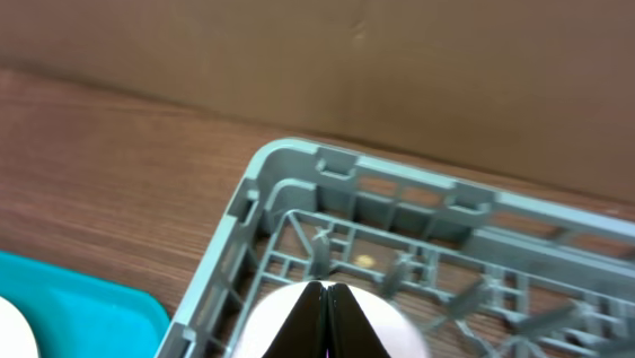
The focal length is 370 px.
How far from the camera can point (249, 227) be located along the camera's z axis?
10.00 inches

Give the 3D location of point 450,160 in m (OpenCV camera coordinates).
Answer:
(0.134, -0.018, 0.363)

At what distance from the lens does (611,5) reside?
0.686 ft

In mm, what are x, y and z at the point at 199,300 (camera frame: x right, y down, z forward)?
(-64, 66, 203)

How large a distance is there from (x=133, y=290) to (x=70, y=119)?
235 mm

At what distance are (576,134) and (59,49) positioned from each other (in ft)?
1.67

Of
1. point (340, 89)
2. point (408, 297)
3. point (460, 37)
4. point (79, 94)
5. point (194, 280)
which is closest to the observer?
point (194, 280)

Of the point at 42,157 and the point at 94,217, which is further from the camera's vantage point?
the point at 42,157

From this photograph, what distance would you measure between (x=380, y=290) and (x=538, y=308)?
0.13 meters

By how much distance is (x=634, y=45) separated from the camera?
224mm

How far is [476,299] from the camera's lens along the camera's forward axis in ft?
0.76

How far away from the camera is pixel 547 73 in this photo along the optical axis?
0.26 metres

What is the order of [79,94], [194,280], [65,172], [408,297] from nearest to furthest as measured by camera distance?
[194,280] < [408,297] < [65,172] < [79,94]

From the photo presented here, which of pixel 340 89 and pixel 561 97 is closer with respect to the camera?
pixel 561 97

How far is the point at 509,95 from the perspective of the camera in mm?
282

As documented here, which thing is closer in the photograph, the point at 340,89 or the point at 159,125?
the point at 340,89

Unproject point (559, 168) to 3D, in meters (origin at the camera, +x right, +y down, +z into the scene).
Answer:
(0.224, -0.009, 0.330)

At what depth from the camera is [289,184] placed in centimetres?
28.6

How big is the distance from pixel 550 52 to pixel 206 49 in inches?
10.86

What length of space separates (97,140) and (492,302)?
16.18 inches

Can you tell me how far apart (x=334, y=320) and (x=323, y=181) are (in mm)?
207

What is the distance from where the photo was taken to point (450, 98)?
0.30 meters

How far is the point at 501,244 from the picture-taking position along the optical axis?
0.867ft
